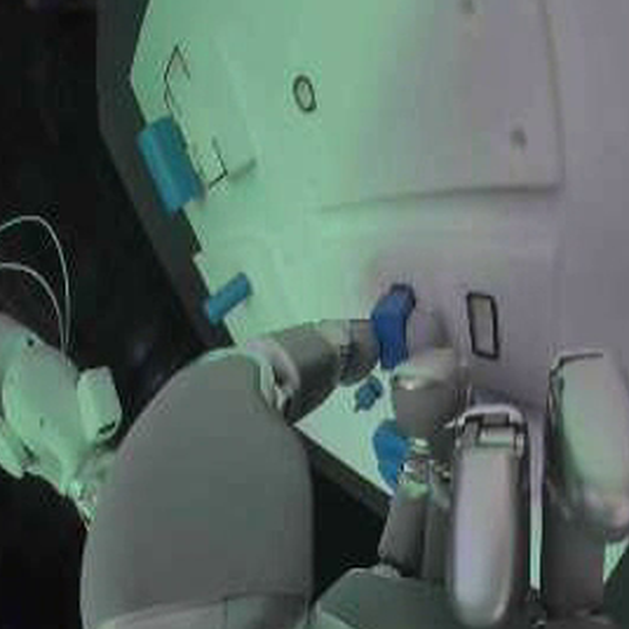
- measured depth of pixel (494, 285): 10 cm
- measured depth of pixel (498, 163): 8 cm
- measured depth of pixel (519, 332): 10 cm
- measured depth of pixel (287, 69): 13 cm
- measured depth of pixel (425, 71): 8 cm
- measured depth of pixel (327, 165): 13 cm
